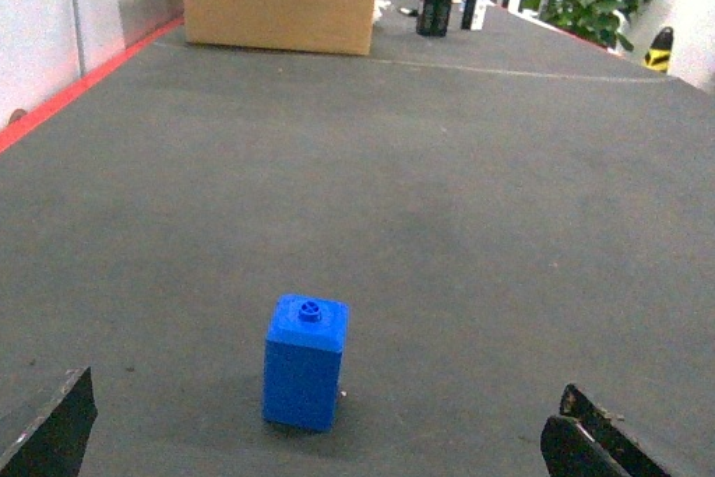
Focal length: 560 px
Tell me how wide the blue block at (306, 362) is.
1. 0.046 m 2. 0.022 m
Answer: 1
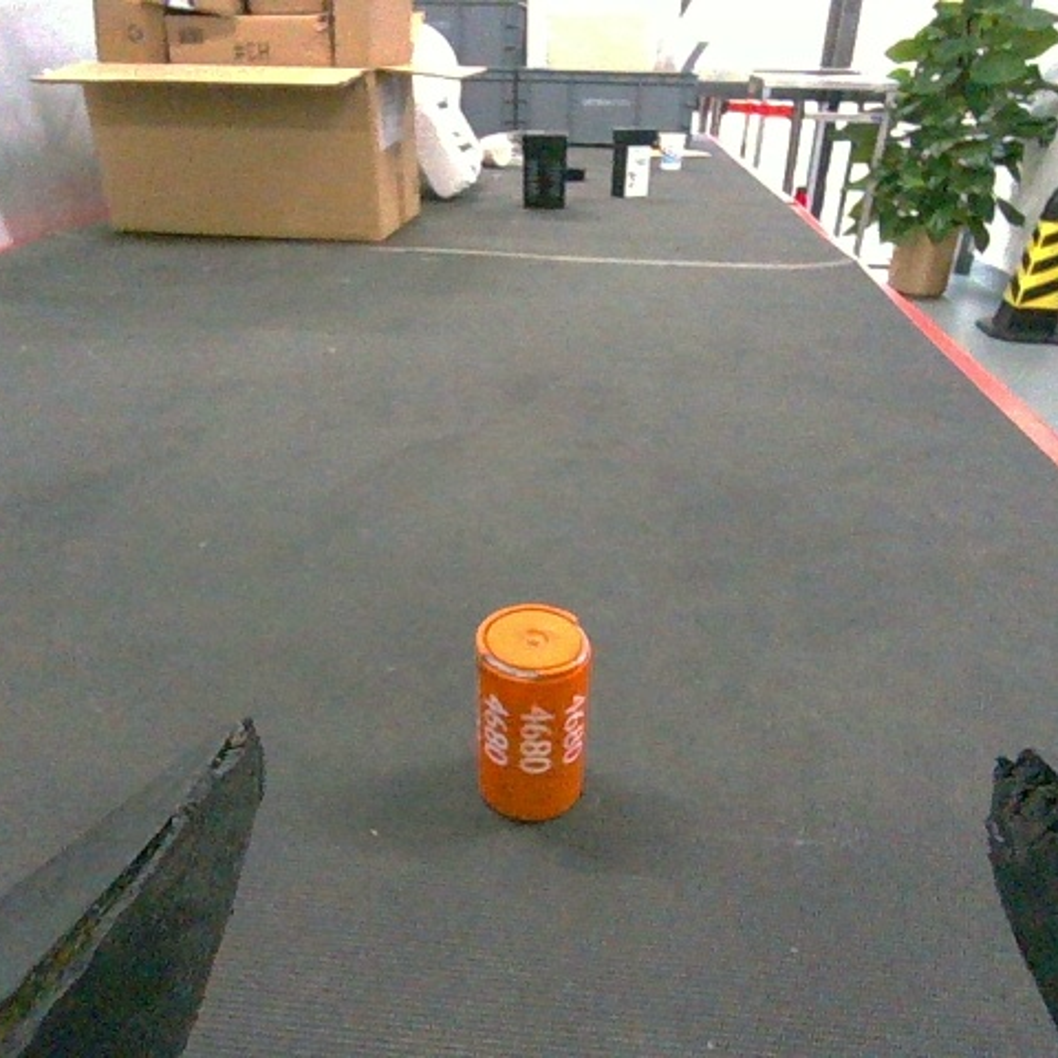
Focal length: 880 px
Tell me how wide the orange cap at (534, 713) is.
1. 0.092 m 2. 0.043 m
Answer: 2
